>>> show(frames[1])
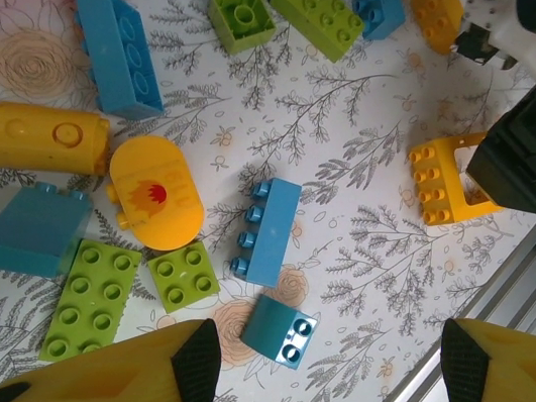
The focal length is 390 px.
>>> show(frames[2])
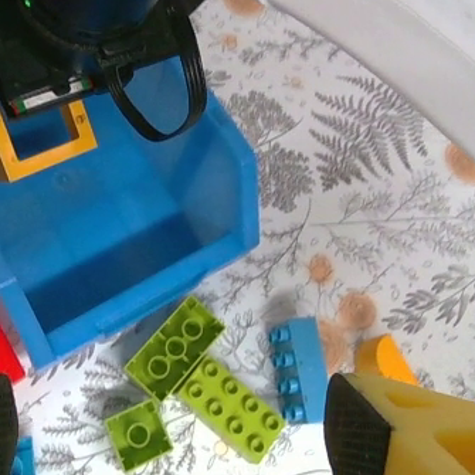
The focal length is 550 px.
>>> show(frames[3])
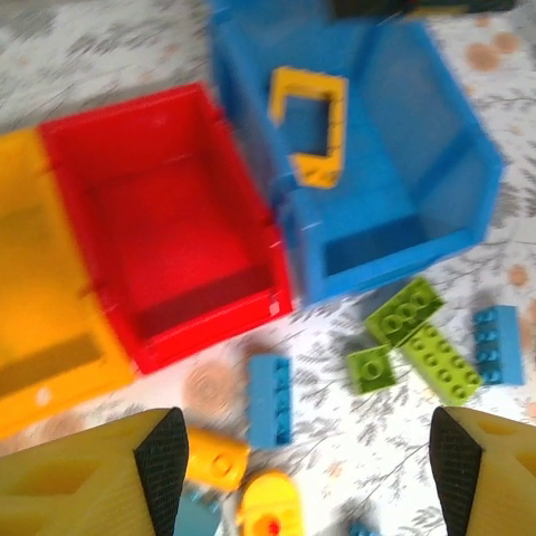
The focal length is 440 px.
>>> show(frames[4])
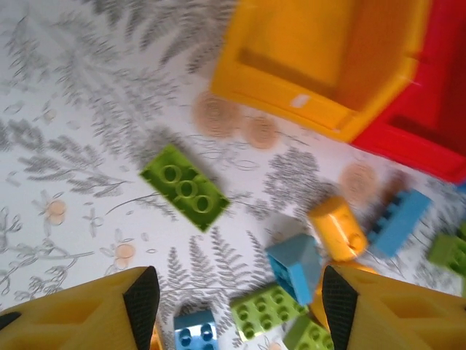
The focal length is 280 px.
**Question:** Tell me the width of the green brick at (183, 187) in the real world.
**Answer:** ~0.030 m

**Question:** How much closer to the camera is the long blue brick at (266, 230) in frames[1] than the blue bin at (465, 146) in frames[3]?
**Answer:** 0.083 m

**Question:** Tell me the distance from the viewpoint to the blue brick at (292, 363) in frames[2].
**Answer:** ~0.347 m

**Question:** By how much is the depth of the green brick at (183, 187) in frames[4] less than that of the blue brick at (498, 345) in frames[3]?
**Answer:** 0.136 m

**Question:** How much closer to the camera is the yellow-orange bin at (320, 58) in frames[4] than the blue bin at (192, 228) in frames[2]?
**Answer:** 0.143 m

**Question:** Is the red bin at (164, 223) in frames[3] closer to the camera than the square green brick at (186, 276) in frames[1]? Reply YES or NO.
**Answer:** NO

